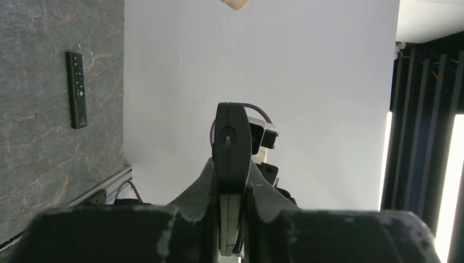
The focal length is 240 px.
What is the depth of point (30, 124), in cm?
37.4
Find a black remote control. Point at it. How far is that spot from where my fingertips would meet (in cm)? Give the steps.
Where the fingertips would meet: pixel (232, 162), depth ≈ 14.9 cm
Black remote control: pixel (74, 64), depth ≈ 45.8 cm
Forward = object depth - fingertip depth = 45.8 - 14.9 = 30.9 cm
Right of the fingertips ≈ -31.4 cm
Down from the fingertips ≈ -15.2 cm
Total distance = √(forward² + right² + down²) = √(30.9² + (-31.4)² + (-15.2)²) = 46.6 cm
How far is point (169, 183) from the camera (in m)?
0.846
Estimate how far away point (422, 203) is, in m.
1.924
